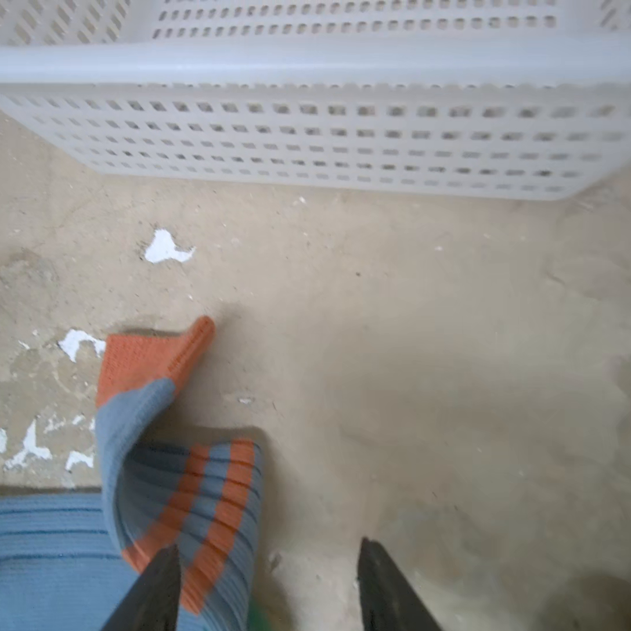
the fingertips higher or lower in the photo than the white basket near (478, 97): lower
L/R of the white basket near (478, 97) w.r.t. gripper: right
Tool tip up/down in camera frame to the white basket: up
